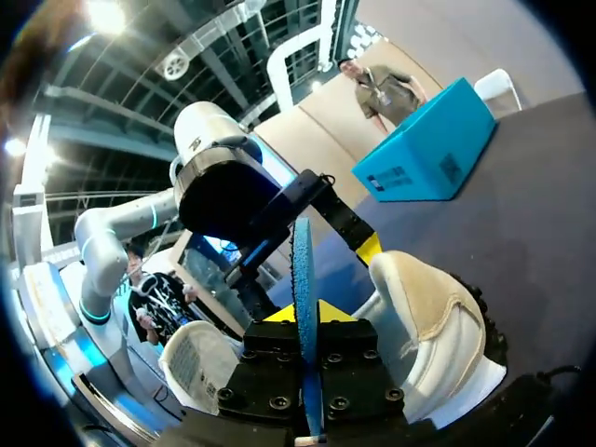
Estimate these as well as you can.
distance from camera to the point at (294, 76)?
around 434.5 cm
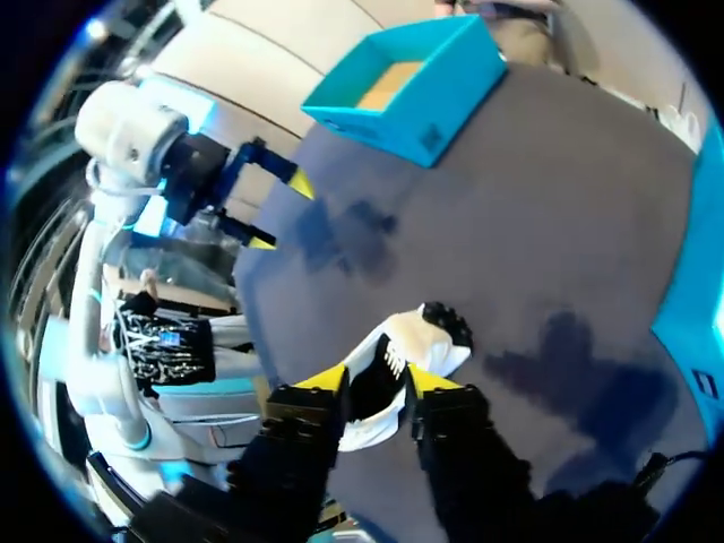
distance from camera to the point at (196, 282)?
around 202.6 cm
